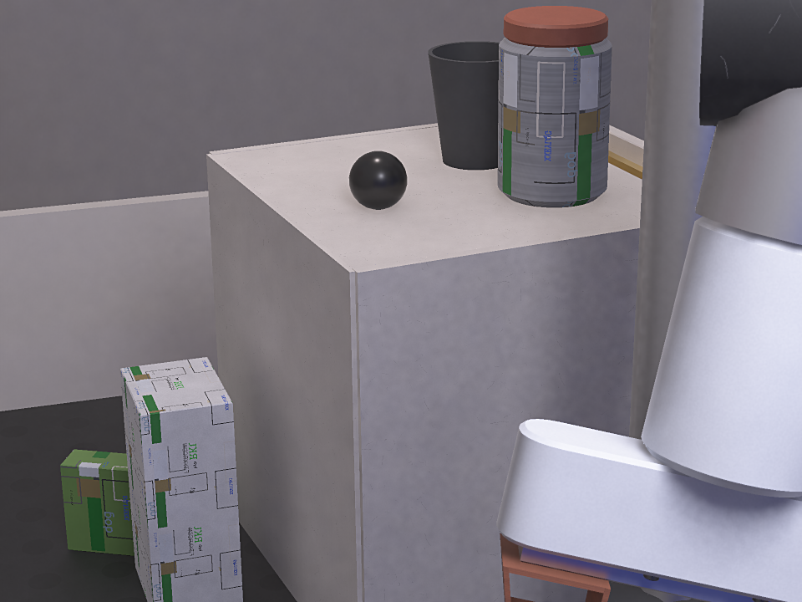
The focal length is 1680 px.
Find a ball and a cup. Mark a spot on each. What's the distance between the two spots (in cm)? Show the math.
Ball: pixel (378, 180), depth ≈ 112.1 cm
Cup: pixel (467, 103), depth ≈ 120.7 cm
Offset in the image plane ≈ 8.8 cm
Depth offset = 120.7 - 112.1 = 8.6 cm
Total distance = √(offset in the image plane² + depth offset²) = √(8.8² + 8.6²) = 12.3 cm
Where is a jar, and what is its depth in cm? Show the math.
Location: (554, 105)
Edge pixels: (498, 106), (609, 107)
Apparent size = √((609 - 498)² + (107 - 106)²) = 111 px
Real size ≈ 7.5 cm
Depth = focal length · real size / apparent size = 1680 · 7.5 / 111 = 113.5 cm
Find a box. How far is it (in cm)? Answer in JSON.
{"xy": [182, 482], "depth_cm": 118.0}
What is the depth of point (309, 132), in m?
3.936
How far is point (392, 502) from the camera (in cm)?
109.2
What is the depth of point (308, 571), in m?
1.202
